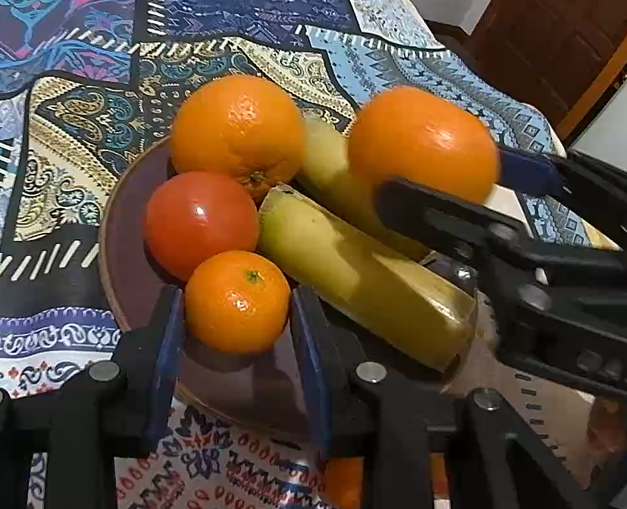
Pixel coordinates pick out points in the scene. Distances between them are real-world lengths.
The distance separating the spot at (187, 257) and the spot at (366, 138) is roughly 3.2 in.
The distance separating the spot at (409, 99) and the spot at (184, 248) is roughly 4.0 in.
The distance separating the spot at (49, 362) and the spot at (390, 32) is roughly 16.7 in.
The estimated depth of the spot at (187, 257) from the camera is 5.7 in.
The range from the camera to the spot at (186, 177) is 5.8 in.
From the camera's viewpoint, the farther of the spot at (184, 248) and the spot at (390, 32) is the spot at (390, 32).
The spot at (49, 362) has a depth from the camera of 4.9 in.
